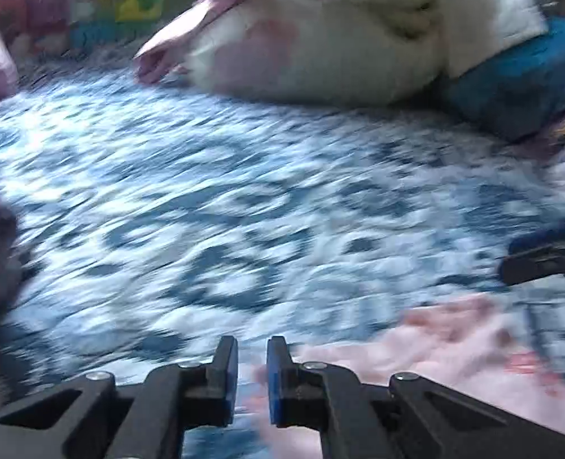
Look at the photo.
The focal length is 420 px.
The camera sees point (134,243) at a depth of 33.3 cm.
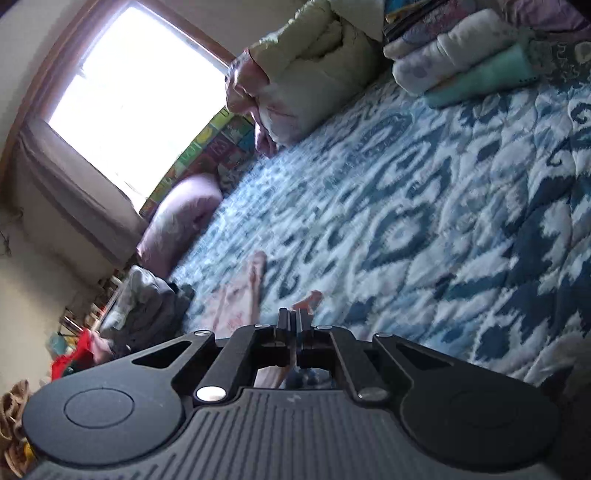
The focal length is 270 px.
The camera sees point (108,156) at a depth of 166.5 cm.
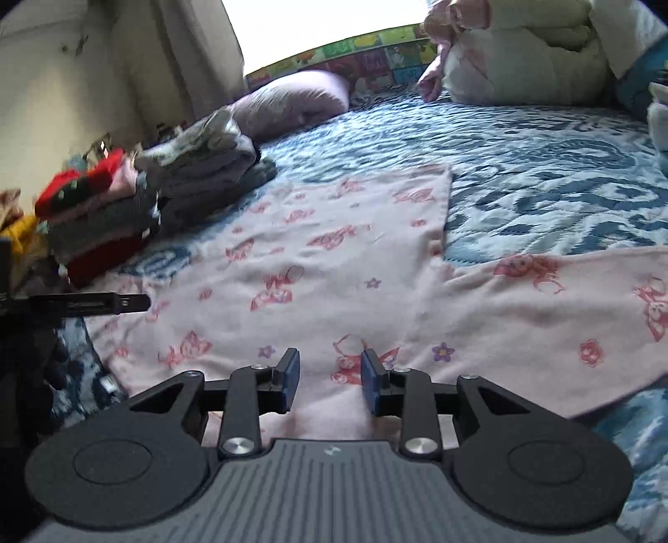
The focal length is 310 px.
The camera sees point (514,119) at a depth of 50.5 cm.
